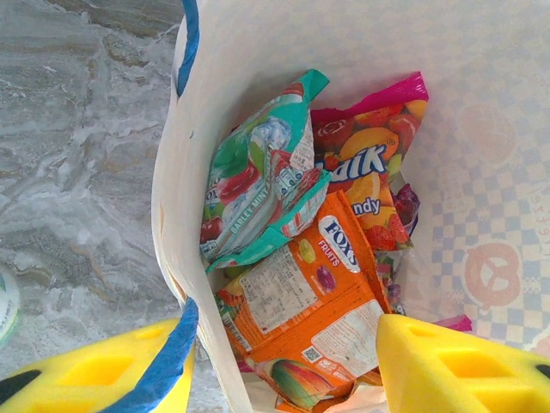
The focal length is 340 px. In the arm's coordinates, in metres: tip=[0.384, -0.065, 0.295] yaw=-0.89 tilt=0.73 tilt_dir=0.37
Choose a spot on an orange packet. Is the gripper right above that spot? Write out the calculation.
Orange packet: pixel (301, 293)
Spot straight below the gripper: (219, 303)
Offset right in the image: about 0.052 m
Offset up in the image: about 0.009 m
Image right, in the arm's axes = (cos(yaw), sin(yaw)) = (cos(-0.89), sin(-0.89)) = (0.629, -0.777)
Image up, in the arm's axes = (-sin(yaw), cos(yaw)) = (0.777, 0.629)
Move = offset right * image right + offset up * image up = 0.052 * (0.629, -0.777) + 0.009 * (0.777, 0.629) = (0.040, -0.035) m
Target = tip + move = (0.384, -0.065) + (0.040, -0.035) = (0.424, -0.100) m
Length of the move = sqrt(0.040^2 + (-0.035)^2) = 0.053 m
Lined up (within 0.02 m)? 0.053 >= 0.02, so no
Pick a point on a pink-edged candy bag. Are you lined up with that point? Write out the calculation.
Pink-edged candy bag: pixel (369, 155)
Spot straight below the gripper: (219, 303)
Offset right in the image: about 0.098 m
Offset up in the image: about 0.108 m
Image right, in the arm's axes = (cos(yaw), sin(yaw)) = (cos(-0.89), sin(-0.89)) = (0.629, -0.777)
Image up, in the arm's axes = (-sin(yaw), cos(yaw)) = (0.777, 0.629)
Move = offset right * image right + offset up * image up = 0.098 * (0.629, -0.777) + 0.108 * (0.777, 0.629) = (0.146, -0.008) m
Target = tip + move = (0.384, -0.065) + (0.146, -0.008) = (0.530, -0.073) m
Length of the move = sqrt(0.146^2 + (-0.008)^2) = 0.146 m
Lined up (within 0.02 m)? 0.146 >= 0.02, so no
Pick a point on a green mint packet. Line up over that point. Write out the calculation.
Green mint packet: pixel (259, 172)
Spot straight below the gripper: (219, 303)
Offset right in the image: about 0.017 m
Offset up in the image: about 0.091 m
Image right, in the arm's axes = (cos(yaw), sin(yaw)) = (cos(-0.89), sin(-0.89)) = (0.629, -0.777)
Image up, in the arm's axes = (-sin(yaw), cos(yaw)) = (0.777, 0.629)
Move = offset right * image right + offset up * image up = 0.017 * (0.629, -0.777) + 0.091 * (0.777, 0.629) = (0.081, 0.044) m
Target = tip + move = (0.384, -0.065) + (0.081, 0.044) = (0.465, -0.021) m
Length of the move = sqrt(0.081^2 + 0.044^2) = 0.092 m
Lined up to begin with (within 0.02 m)? 0.092 >= 0.02, so no
